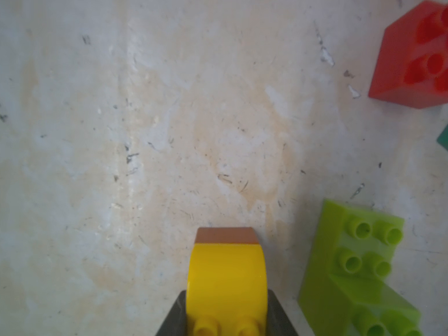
Given the gripper's current pointing direction, how far ahead of the fingertips is the red brick at pixel [431, 57]?
A: 9 millimeters B: 31 millimeters C: 5 millimeters D: 17 millimeters

B: 31 millimeters

In the picture from the camera on the wrist, what's the up/down difference between the rounded yellow brick at pixel [226, 269] and the gripper's direction line?
A: 26 millimeters up B: 26 millimeters down

A: 26 millimeters up

For alignment with the red brick at pixel [431, 57], would you move the gripper left or right?
A: right B: left

A: right

In camera terms, does the TCP go up or down to point at the red brick at pixel [431, 57]?
A: down B: up

B: up

